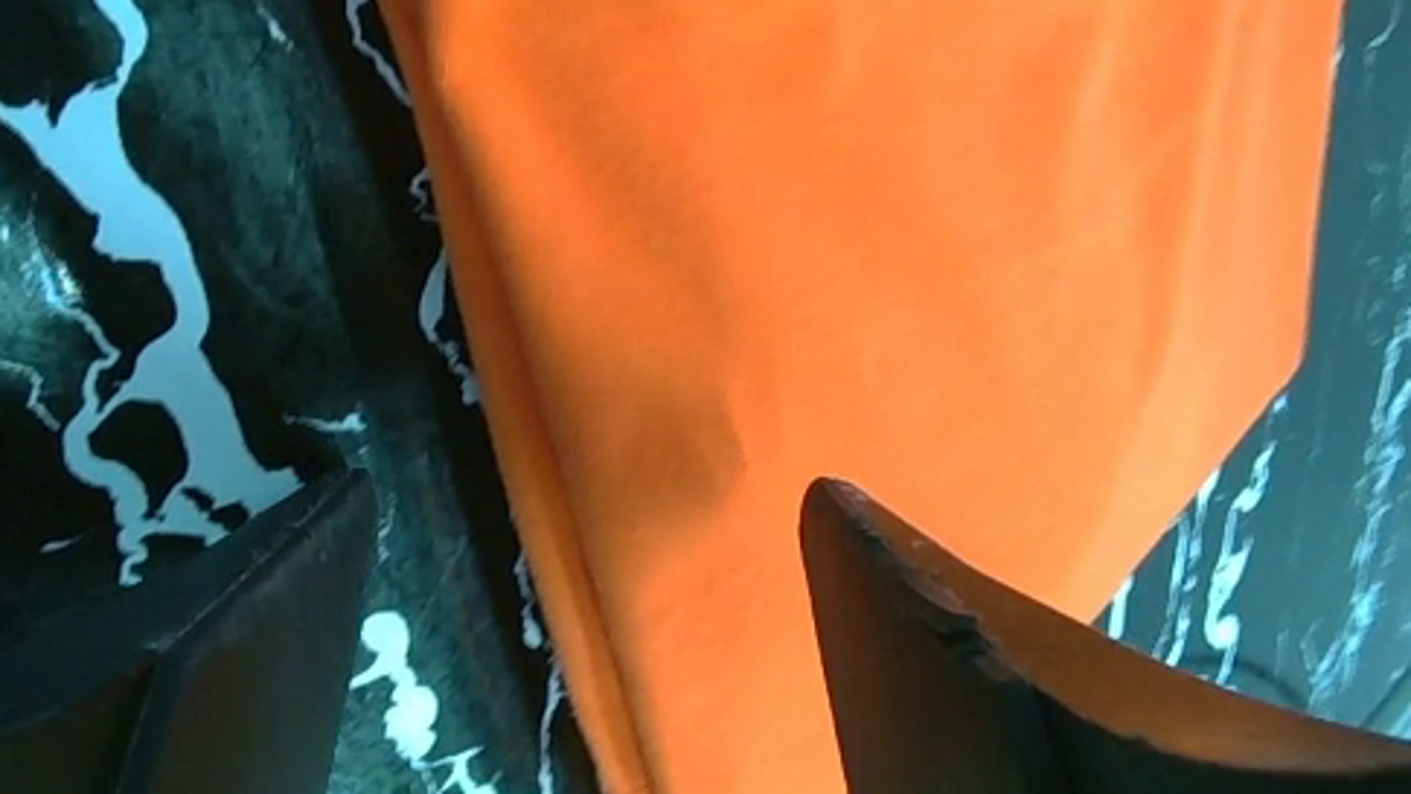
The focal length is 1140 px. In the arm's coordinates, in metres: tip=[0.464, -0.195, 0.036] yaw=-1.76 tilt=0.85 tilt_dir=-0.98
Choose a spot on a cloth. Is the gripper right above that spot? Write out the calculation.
Cloth: pixel (865, 13)
Where the gripper would land: (580, 506)
Error right in the picture ≈ 0.038 m
Error up in the picture ≈ 0.062 m
Picture right, in the arm's axes = (cos(yaw), sin(yaw)) = (cos(-1.76), sin(-1.76)) = (-0.188, -0.982)
Picture up, in the arm's axes = (-sin(yaw), cos(yaw)) = (0.982, -0.188)
Move = error right * picture right + error up * picture up = 0.038 * (-0.188, -0.982) + 0.062 * (0.982, -0.188) = (0.054, -0.049) m
New position = tip + move = (0.464, -0.195) + (0.054, -0.049) = (0.518, -0.244) m
Length of the move = sqrt(0.054^2 + (-0.049)^2) = 0.073 m
Lined up (within 0.02 m)? 0.073 >= 0.02, so no
